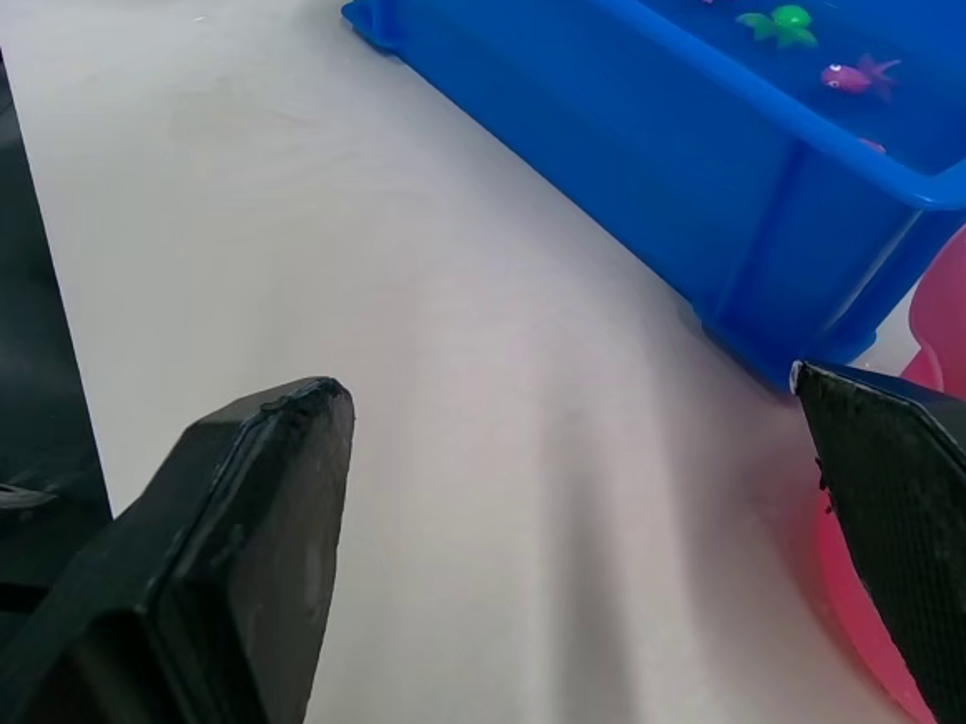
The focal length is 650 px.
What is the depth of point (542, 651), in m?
0.16
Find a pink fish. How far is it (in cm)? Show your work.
Position in the image: (870, 75)
Edge pixels: (828, 67), (895, 81)
Size in pixels = √((895 − 828)² + (81 − 67)²) = 68 px
Actual size ≈ 3.0 cm
Distance from the camera = focal length × actual size ÷ size in pixels = 650 × 3.0 ÷ 68 = 28.7 cm
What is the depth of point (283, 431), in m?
0.07
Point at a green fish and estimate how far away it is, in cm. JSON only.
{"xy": [788, 22], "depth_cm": 29.9}
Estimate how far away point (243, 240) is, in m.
0.23
